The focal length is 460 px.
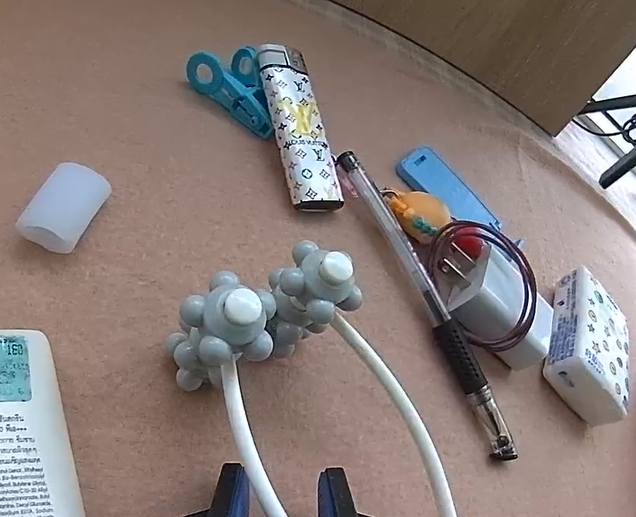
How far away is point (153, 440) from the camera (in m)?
0.12

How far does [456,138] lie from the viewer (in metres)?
0.29

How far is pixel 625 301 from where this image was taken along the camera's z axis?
31.8 centimetres

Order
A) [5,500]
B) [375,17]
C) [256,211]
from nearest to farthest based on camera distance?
[5,500]
[256,211]
[375,17]

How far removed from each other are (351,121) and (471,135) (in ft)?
0.35

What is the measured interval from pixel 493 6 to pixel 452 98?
106mm

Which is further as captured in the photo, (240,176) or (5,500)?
(240,176)

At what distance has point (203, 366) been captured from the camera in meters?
0.12

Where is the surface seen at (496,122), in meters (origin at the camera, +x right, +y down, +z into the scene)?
(0.140, -0.112, 0.333)

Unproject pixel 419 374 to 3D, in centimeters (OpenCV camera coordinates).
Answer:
(4.1, 4.5, 17.7)

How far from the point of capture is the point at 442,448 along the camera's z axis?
0.542 feet

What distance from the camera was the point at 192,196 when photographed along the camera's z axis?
0.17 m

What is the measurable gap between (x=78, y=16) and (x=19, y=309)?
182 mm

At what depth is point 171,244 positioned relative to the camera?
15.8cm

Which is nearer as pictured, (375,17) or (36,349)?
(36,349)

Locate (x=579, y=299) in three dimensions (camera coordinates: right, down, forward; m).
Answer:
(0.145, 0.016, 0.224)

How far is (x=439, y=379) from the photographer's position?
0.593ft

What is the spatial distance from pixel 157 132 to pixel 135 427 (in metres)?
0.12

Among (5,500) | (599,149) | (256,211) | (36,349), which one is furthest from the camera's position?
(599,149)

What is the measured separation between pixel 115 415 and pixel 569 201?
36.1 cm

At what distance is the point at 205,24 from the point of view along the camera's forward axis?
9.60 inches

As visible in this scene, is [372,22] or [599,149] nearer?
[372,22]

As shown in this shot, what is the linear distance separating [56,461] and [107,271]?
0.07m
